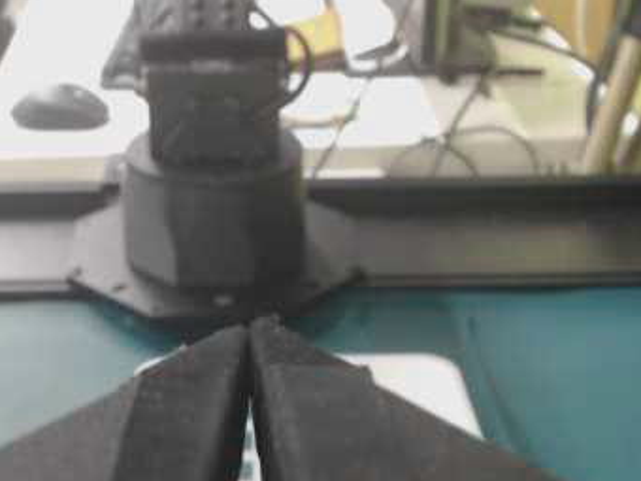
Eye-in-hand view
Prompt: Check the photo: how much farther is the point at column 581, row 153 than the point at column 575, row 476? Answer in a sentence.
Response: Seen from the camera, the point at column 581, row 153 lies further off than the point at column 575, row 476 by about 51.8 centimetres.

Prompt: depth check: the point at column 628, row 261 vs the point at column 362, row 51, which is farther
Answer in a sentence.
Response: Of the point at column 628, row 261 and the point at column 362, row 51, the one with the larger depth is the point at column 362, row 51.

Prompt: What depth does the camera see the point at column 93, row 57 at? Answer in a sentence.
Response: The photo places the point at column 93, row 57 at a depth of 136.5 centimetres.

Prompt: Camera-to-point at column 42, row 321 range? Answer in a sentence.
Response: From the look of it, the point at column 42, row 321 is 77.3 centimetres from the camera.

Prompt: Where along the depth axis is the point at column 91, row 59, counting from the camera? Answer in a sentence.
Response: Measured from the camera, the point at column 91, row 59 is 136.5 centimetres away.

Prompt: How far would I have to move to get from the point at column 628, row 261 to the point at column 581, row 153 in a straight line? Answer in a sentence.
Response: Taking depth into account, the point at column 628, row 261 and the point at column 581, row 153 are 30.6 centimetres apart.

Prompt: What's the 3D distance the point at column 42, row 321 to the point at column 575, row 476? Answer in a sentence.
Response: The straight-line distance between the point at column 42, row 321 and the point at column 575, row 476 is 34.4 centimetres.

